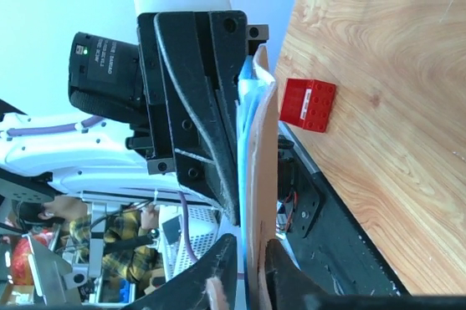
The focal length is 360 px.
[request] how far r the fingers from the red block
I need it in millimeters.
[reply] 353 millimeters
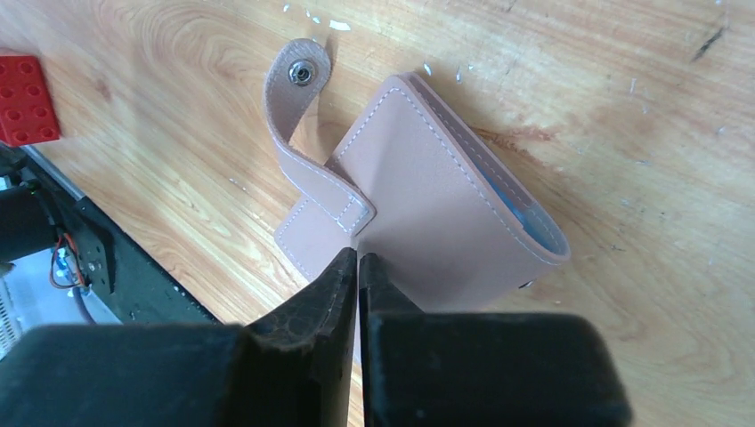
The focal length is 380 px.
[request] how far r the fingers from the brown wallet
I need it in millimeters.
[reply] 40 millimeters
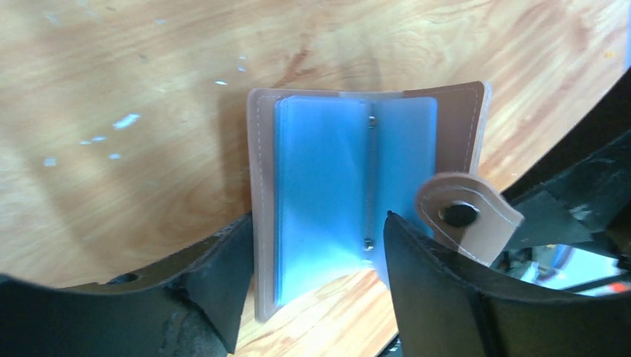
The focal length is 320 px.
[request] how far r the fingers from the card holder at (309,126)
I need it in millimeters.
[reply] 43 millimeters
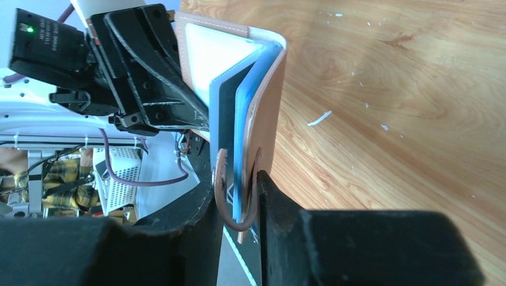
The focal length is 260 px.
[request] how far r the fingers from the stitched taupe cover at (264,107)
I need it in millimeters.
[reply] 42 millimeters
